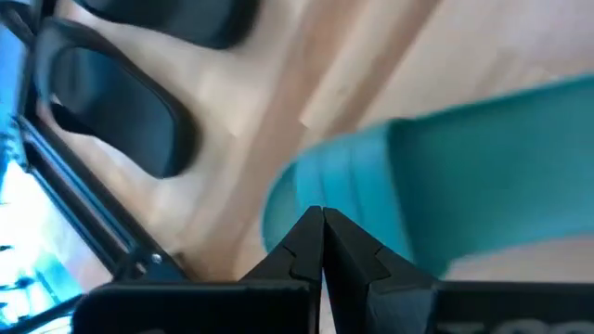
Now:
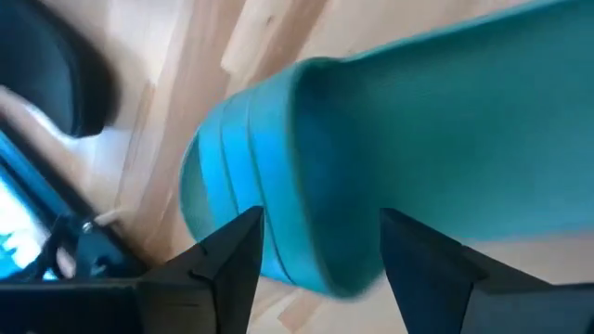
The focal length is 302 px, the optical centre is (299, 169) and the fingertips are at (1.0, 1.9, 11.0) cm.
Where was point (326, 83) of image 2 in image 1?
[403, 135]
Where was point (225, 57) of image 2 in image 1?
[302, 114]
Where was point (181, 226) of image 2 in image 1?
[254, 251]
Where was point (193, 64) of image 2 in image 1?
[274, 120]
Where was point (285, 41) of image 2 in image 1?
[353, 104]
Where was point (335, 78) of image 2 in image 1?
[409, 131]
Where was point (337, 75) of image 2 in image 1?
[410, 129]
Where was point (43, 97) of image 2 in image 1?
[133, 145]
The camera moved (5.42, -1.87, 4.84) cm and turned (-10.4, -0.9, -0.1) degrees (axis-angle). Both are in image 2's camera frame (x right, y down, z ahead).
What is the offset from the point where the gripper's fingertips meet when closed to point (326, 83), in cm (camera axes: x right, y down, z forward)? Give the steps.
Same point in image 1: (403, 135)
Lens distortion: small
With the camera's turn undone = (403, 135) rotated by (10.4, 0.9, 0.1) degrees = (413, 78)
Shift in x = 413 - 326 = 87 px
Pixels from centre = 413 - 299 = 114 px
Depth = (focal length * move right - pixels from centre * move ahead) / shift = (302 * 5.42 - 114 * 4.84) / 87 = (1636.84 - 551.76) / 87 = 1085.08 / 87 = 12.5 cm
Right of the camera = (x - centre x) * depth / focal length = (326 - 299) * 12.5 / 302 = 1.1 cm
Down from the camera = (y - centre y) * depth / focal length = (83 - 169) * 12.5 / 302 = -3.6 cm
Offset = (right, down, depth) - fingertips = (1.1, -3.6, 12.5) - (1.0, 1.9, 11.0) = (0.1, -5.5, 1.5) cm
Is that point where the fingertips would close? no
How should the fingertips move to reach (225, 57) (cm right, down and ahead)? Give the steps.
Same point in image 1: (302, 114)
Lens distortion: small
With the camera's turn undone = (302, 114) rotated by (10.4, 0.9, 0.1) degrees = (307, 55)
Shift in x = 307 - 225 = 82 px
Pixels from centre = 307 - 299 = 8 px
Depth = (focal length * move right - pixels from centre * move ahead) / shift = (302 * 5.42 - 8 * 4.84) / 82 = (1636.84 - 38.72) / 82 = 1598.12 / 82 = 19.5 cm
Right of the camera = (x - centre x) * depth / focal length = (225 - 299) * 19.5 / 302 = -4.8 cm
Down from the camera = (y - centre y) * depth / focal length = (57 - 169) * 19.5 / 302 = -7.2 cm
Offset = (right, down, depth) - fingertips = (-4.8, -7.2, 19.5) - (1.0, 1.9, 11.0) = (-5.8, -9.1, 8.5) cm
Is that point where the fingertips would close? no
